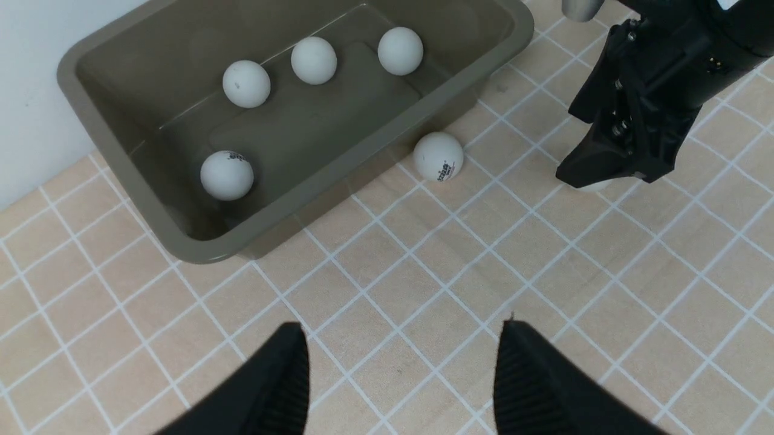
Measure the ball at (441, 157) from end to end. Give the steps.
True size ≈ 3.9 cm
Endpoints: (413, 157), (463, 157)
Apparent size = 463 - 413 = 50 px
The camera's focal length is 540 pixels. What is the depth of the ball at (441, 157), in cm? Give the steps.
Depth = focal length · true size / apparent size = 540 · 3.9 / 50 = 42.1 cm
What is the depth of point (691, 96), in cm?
30.9
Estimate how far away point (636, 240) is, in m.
0.42
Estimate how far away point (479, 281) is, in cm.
41.0
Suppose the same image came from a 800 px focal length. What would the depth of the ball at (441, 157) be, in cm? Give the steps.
Depth = focal length · true size / apparent size = 800 · 3.9 / 50 = 62.4 cm
